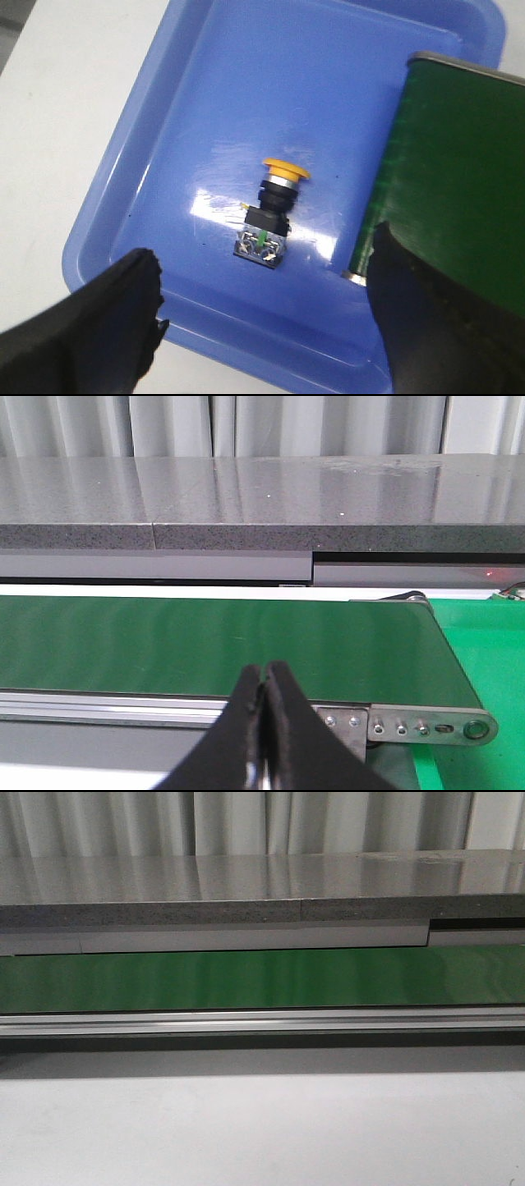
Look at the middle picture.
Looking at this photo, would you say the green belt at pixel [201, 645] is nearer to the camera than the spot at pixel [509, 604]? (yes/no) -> Yes.
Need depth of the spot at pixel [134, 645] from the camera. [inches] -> Around 14.4 in.
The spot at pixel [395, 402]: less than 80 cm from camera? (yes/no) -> No.
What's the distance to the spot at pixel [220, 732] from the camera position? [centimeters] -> Maybe 8.1 cm.
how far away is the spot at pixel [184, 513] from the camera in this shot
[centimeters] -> Somewhere near 63.9 cm.
